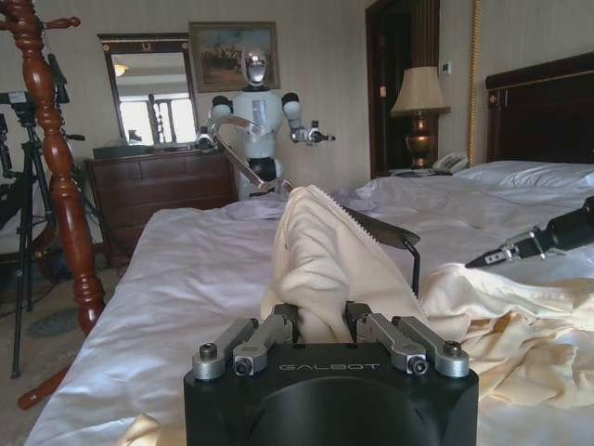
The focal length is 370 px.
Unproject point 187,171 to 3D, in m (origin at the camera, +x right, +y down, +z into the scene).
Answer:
(-0.957, -0.486, 3.124)

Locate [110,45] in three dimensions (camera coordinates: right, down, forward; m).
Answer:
(-1.612, -1.570, 3.107)

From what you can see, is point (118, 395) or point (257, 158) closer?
point (118, 395)

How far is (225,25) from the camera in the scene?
3361mm

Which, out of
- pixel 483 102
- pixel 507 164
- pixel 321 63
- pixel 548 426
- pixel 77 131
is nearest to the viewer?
pixel 548 426

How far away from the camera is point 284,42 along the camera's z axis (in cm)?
355.9

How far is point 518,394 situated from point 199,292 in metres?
0.606

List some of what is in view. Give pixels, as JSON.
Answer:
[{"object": "black hanger bar", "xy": [385, 232]}]

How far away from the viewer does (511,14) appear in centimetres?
212.6

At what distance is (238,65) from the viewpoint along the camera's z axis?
351.7 cm

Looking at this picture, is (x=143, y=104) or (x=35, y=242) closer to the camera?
(x=35, y=242)

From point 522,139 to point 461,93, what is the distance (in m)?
0.652

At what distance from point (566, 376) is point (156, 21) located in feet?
12.373

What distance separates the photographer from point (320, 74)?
146.64 inches

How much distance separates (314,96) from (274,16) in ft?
2.707

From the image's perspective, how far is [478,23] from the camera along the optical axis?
7.760 feet

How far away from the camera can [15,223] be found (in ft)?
9.163

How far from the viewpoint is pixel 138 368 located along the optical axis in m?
0.534
